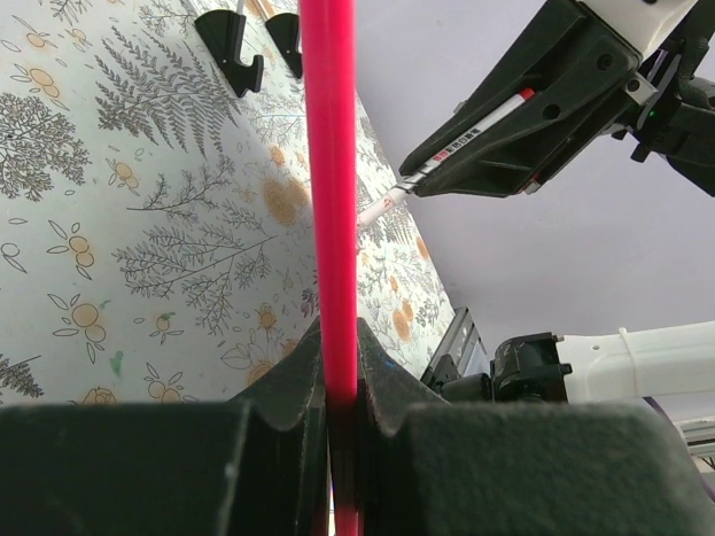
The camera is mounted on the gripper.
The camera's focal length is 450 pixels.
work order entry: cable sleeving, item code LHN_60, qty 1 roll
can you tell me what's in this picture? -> a robot arm's black gripper holds a white marker with a red end over a surface printed with plants and fruit, while a bright pink bar runs down the middle of the view and more robot parts show around the edges.
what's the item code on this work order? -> the item code is LHN_60.
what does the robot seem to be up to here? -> it seems to be handling a marker, holding it up above the patterned table.
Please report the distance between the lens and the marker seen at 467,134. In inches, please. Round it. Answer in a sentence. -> The picture puts the marker seen at 467,134 at a depth of 10 inches.
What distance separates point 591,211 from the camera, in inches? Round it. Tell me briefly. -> Point 591,211 sits 27 inches from the camera.
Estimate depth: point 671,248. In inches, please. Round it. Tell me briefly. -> The camera is separated from point 671,248 by 27 inches.
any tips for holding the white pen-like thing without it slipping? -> grip it firmly around the middle of its barrel, but don't squeeze harder than you need to.
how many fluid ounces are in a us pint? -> there are 16 us fluid ounces in a us pint.
